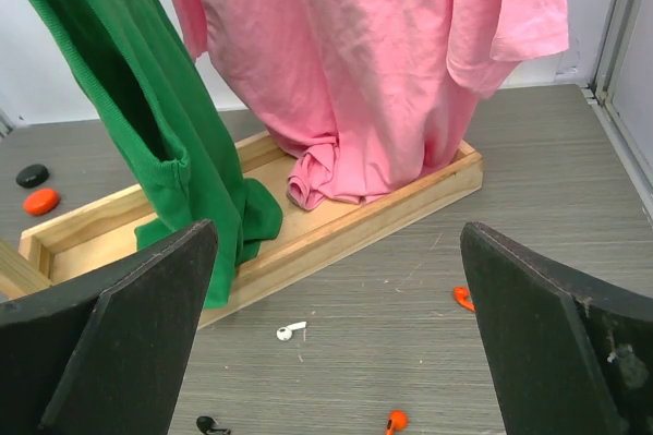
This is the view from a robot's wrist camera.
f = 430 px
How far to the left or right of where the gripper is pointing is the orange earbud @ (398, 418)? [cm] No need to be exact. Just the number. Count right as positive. 5
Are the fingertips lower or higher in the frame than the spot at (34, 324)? higher
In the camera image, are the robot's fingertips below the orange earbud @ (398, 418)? no
